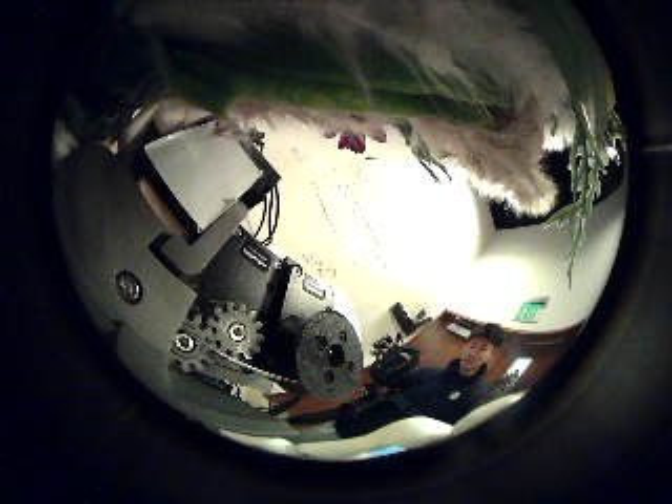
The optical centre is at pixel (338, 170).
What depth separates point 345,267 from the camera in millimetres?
1059

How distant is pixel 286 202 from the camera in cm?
112.2

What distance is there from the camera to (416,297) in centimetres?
109.2

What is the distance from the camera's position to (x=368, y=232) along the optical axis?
1203mm

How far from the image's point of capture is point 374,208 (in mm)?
1290

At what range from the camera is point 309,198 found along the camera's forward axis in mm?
1180

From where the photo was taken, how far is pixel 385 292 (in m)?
1.056

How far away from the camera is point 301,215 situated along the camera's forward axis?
1117mm

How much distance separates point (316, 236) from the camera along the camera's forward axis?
109.0cm
